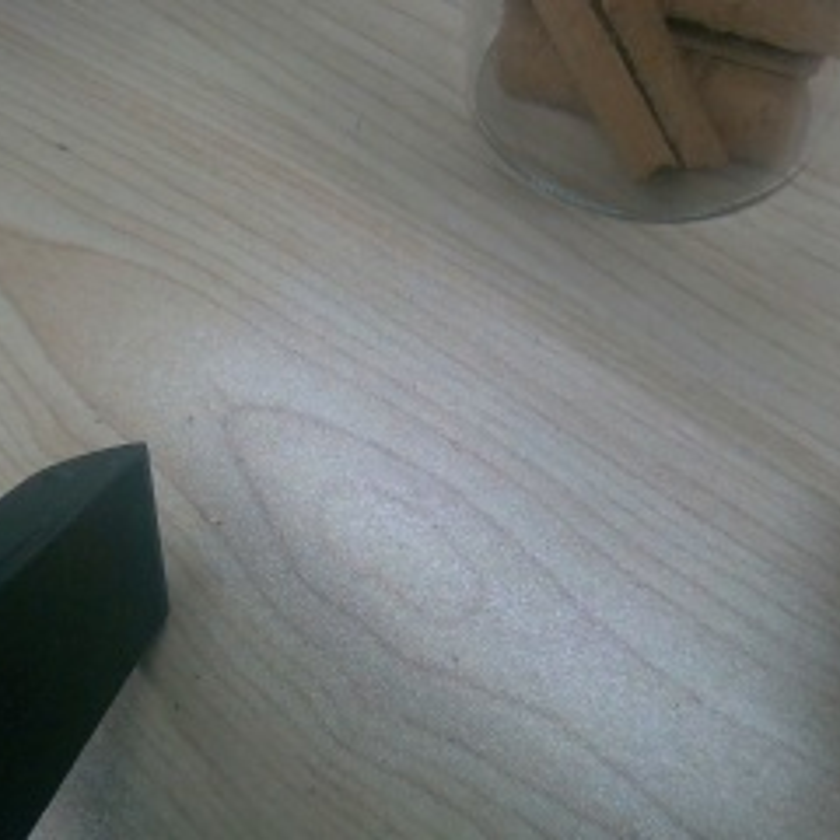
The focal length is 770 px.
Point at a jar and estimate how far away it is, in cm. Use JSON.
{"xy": [656, 103], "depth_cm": 11.5}
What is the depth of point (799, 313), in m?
0.13
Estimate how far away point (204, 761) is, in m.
0.10
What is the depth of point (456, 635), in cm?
10.2
